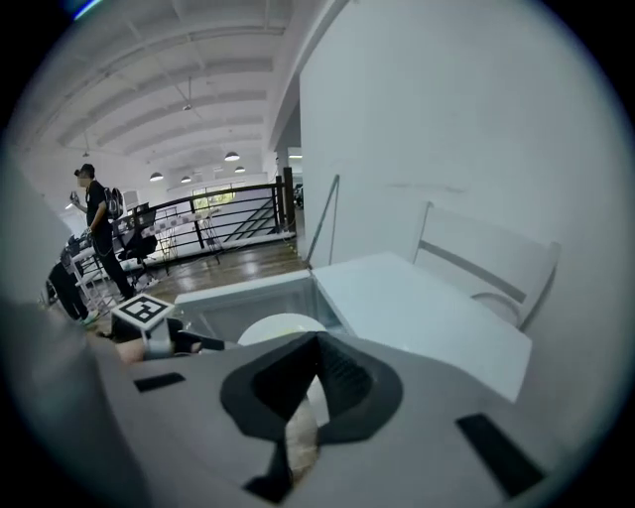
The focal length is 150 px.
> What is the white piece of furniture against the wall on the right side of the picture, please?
A white chair
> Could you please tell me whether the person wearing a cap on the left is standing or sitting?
Standing
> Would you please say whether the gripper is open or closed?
It's hard to tell from this view
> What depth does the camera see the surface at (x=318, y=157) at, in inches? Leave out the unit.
38.4
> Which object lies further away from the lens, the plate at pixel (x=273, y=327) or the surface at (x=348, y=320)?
plate at pixel (x=273, y=327)
